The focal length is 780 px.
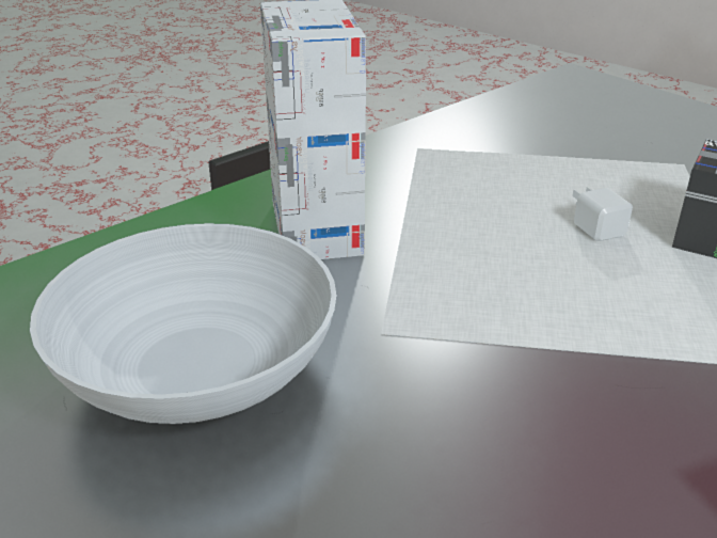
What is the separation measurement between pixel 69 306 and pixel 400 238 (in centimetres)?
25.4

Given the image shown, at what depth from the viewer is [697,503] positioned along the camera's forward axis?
0.40 m

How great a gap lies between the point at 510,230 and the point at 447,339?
15.6 centimetres

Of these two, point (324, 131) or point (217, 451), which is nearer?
point (217, 451)

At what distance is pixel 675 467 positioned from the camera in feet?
1.37

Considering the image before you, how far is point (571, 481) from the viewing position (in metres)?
0.41

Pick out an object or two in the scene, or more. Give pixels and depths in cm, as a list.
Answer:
- box (316,123): 53.0 cm
- bowl (185,321): 51.7 cm
- plug (602,214): 59.7 cm

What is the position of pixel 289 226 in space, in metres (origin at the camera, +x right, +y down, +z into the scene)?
(-0.050, -0.031, 0.569)

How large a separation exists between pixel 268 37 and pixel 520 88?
45.5cm

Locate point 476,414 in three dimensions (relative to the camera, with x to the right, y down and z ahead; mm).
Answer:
(68, 84, 451)

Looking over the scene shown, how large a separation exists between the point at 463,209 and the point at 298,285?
0.672 feet

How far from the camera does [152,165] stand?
2.64 metres

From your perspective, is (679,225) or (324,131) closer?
(324,131)

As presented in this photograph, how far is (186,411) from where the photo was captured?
15.59 inches

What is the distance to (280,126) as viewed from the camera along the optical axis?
52.7cm

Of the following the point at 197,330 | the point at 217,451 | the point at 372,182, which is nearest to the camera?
the point at 217,451

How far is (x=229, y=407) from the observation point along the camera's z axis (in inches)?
15.97

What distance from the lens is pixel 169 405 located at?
0.39 meters
